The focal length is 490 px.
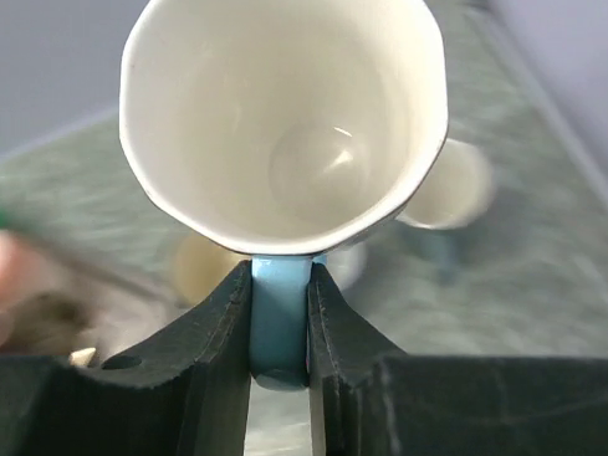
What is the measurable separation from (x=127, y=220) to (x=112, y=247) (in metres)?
0.04

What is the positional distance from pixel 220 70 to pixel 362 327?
0.08 m

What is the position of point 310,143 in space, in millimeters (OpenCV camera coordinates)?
(2, -28, 163)

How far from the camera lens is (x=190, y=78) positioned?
131 millimetres

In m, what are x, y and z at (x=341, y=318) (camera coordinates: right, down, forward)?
(0.007, 0.018, 0.098)

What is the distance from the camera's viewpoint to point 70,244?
0.60 meters

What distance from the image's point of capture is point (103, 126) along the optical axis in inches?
26.30

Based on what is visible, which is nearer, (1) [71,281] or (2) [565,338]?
(2) [565,338]

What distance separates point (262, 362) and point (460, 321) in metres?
0.36

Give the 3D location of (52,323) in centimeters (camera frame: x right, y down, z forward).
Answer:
(-26.7, 10.2, 51.6)

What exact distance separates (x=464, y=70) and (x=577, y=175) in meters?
0.18

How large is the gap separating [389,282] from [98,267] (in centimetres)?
33.1

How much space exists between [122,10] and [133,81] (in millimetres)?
518

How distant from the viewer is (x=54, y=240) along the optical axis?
60.3 cm

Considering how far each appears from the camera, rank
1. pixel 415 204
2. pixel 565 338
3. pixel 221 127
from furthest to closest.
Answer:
pixel 565 338, pixel 415 204, pixel 221 127

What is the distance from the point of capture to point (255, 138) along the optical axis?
0.512 feet

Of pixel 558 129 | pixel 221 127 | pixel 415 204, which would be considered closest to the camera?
pixel 221 127

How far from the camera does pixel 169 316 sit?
1.687 feet

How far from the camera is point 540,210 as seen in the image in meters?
0.47

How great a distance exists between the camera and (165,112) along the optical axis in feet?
0.41

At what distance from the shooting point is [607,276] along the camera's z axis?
1.419ft

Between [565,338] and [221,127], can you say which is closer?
[221,127]

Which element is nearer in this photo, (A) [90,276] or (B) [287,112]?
(B) [287,112]
